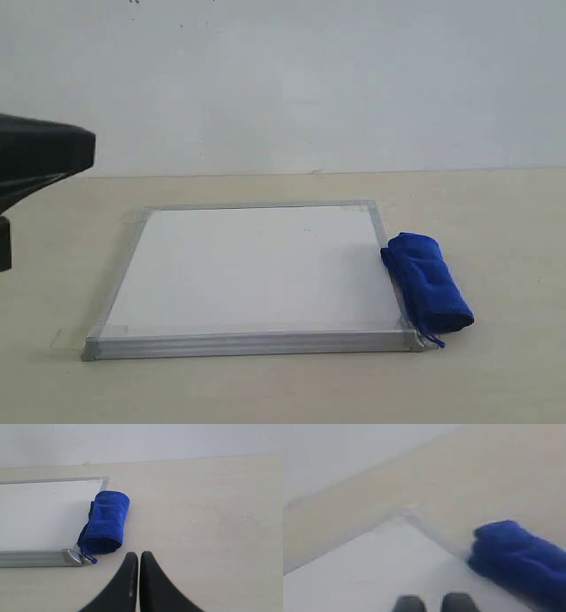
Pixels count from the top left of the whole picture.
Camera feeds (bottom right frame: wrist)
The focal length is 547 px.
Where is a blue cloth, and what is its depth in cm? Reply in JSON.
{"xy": [541, 569], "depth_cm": 55.9}
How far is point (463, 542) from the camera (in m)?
0.650
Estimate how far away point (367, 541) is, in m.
0.662
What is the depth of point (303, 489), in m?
0.709
